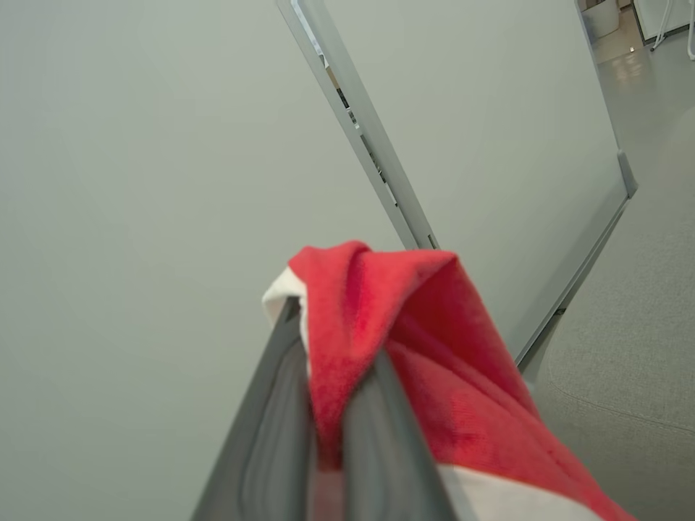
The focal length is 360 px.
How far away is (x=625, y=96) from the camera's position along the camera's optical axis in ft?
8.022

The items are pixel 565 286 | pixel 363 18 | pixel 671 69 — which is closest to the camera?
pixel 363 18

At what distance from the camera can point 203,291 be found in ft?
1.608

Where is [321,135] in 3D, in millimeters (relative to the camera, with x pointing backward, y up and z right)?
(-600, 215, -45)

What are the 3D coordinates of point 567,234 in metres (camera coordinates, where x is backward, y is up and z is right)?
(-1.061, 0.075, 0.629)

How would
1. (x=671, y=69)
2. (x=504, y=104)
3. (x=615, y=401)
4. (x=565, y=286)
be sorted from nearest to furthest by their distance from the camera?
(x=615, y=401)
(x=504, y=104)
(x=565, y=286)
(x=671, y=69)

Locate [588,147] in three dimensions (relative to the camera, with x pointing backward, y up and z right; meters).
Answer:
(-1.129, 0.350, 0.744)

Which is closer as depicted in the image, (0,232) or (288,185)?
(0,232)

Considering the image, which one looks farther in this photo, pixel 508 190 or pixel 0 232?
pixel 508 190

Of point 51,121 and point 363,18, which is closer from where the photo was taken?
point 51,121

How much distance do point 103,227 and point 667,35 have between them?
4.235m

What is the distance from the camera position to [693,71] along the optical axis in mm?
2214

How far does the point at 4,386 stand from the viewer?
14.04 inches

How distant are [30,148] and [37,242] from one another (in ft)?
0.362

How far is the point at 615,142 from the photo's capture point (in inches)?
48.55

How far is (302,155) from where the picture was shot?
58.0 centimetres

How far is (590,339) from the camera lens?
538 millimetres

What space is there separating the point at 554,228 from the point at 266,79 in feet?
2.875

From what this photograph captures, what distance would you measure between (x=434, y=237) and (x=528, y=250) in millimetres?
342

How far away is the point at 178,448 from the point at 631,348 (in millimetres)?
626

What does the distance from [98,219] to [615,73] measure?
3868mm

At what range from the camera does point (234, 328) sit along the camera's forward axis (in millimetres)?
519

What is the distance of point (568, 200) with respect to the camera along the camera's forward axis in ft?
3.493
